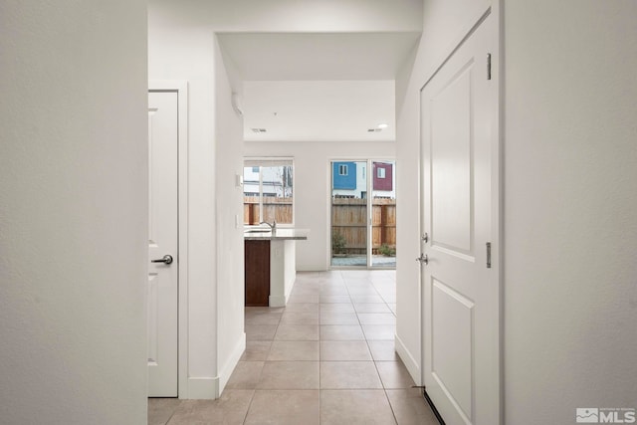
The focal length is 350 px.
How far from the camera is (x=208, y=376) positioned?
2287 millimetres

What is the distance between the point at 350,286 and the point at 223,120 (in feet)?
13.1

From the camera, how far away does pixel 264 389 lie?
2383mm

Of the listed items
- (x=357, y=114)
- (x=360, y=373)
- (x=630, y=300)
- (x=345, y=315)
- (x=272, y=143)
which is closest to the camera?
(x=630, y=300)

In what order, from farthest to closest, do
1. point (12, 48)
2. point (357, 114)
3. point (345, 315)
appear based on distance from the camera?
1. point (357, 114)
2. point (345, 315)
3. point (12, 48)

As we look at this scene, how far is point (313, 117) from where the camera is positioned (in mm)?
5547

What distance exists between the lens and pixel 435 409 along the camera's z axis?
209cm

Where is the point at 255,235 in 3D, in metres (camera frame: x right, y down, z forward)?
(-0.85, 0.31, 4.63)

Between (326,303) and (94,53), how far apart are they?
13.9 feet

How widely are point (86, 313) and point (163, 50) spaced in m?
2.01

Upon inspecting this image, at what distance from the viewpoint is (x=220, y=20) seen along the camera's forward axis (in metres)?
2.30

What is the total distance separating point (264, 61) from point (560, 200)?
7.72 feet

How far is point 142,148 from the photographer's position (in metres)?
1.12

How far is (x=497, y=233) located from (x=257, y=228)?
5360 millimetres

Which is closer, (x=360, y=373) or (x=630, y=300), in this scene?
(x=630, y=300)

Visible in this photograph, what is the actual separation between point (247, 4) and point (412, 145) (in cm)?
149

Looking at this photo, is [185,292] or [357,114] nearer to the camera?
[185,292]

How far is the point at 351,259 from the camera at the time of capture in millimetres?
7422

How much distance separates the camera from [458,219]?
1.76 m

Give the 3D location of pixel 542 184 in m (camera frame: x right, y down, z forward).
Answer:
(0.71, -0.09, 1.09)

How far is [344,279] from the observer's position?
251 inches

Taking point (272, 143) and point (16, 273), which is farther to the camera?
point (272, 143)

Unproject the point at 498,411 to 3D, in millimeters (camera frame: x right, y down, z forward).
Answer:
(694, 769, 1335)
